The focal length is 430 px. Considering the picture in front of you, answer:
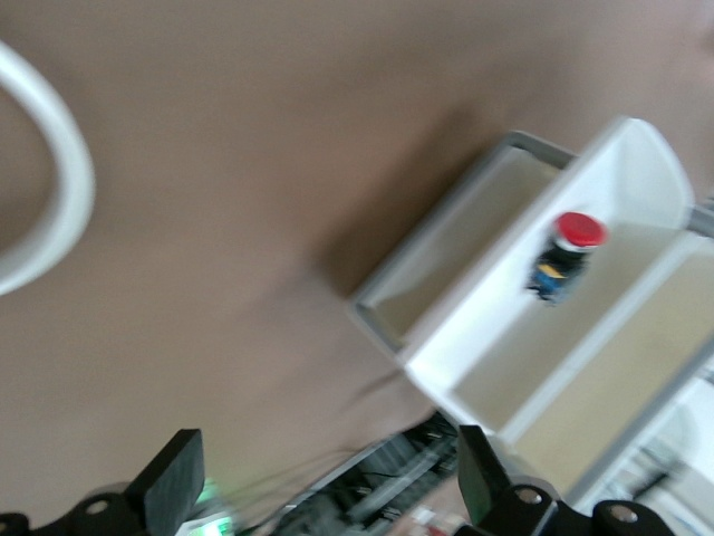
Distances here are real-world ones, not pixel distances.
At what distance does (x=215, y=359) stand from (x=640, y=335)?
0.390 m

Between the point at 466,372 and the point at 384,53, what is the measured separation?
0.953 ft

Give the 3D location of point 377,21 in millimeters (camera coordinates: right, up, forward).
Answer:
(13, 189, 324)

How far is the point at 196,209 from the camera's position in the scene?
326 mm

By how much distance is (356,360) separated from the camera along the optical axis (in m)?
0.595

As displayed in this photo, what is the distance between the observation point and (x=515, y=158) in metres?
0.489

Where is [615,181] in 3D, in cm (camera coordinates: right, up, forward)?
(22.4, 8.0, 37.7)

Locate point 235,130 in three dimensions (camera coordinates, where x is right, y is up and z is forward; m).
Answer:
(-0.089, 0.102, 0.308)

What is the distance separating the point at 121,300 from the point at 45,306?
4.8 centimetres

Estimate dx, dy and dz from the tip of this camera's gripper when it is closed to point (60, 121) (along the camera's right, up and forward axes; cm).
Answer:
(-15.3, 14.5, 6.9)

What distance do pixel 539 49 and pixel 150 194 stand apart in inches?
15.96

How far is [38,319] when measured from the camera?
30.4 cm

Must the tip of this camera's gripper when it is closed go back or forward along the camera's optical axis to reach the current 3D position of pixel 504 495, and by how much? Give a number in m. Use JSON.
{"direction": "back", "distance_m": 0.057}

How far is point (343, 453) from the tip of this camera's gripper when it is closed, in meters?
0.644

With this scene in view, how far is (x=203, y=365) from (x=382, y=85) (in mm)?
310

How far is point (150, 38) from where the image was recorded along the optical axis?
9.73 inches

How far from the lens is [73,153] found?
0.249 m

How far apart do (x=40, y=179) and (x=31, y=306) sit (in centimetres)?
9.6

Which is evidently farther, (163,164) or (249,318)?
(249,318)

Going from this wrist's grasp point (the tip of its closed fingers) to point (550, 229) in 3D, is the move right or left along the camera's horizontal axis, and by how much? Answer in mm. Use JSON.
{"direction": "right", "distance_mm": 164}

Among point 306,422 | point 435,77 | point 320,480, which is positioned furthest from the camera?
point 320,480

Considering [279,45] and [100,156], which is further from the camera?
[279,45]

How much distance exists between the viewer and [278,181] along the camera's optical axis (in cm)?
35.4

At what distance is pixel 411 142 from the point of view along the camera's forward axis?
41.7 centimetres

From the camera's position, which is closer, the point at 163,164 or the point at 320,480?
the point at 163,164

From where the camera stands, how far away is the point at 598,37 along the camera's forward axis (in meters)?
0.493

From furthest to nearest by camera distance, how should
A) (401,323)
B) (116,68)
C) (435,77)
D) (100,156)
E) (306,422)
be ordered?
(306,422)
(401,323)
(435,77)
(100,156)
(116,68)
